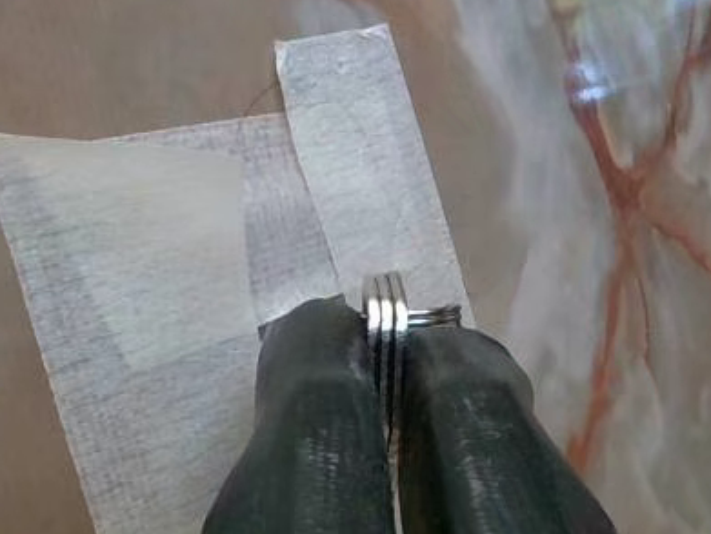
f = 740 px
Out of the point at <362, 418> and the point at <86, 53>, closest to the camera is the point at <362, 418>.
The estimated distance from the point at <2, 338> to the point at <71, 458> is 20 millimeters.
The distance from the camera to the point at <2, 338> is 98 millimeters.
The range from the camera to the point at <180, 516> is 115 millimeters.
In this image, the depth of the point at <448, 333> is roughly 101 millimeters.
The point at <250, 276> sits 126 millimeters from the camera.
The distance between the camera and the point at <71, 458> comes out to 104 millimeters.
